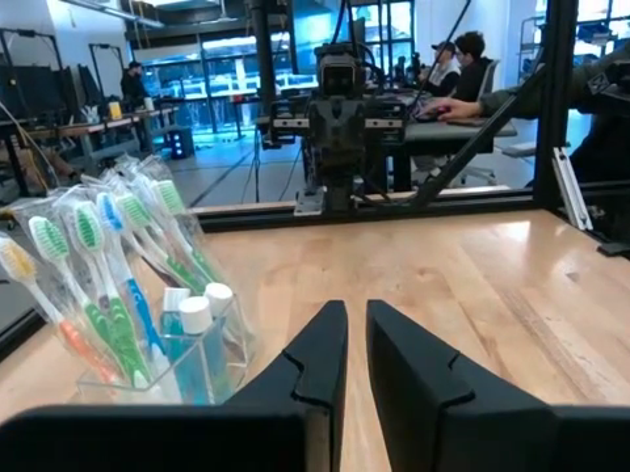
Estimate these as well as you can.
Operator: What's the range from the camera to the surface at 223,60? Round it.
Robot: 475 centimetres
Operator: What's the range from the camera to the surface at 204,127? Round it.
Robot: 501 centimetres
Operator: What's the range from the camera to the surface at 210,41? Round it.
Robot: 471 centimetres
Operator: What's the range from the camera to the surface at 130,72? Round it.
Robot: 465 centimetres
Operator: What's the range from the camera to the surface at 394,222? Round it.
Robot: 74 centimetres
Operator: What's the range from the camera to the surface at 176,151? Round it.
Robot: 502 centimetres
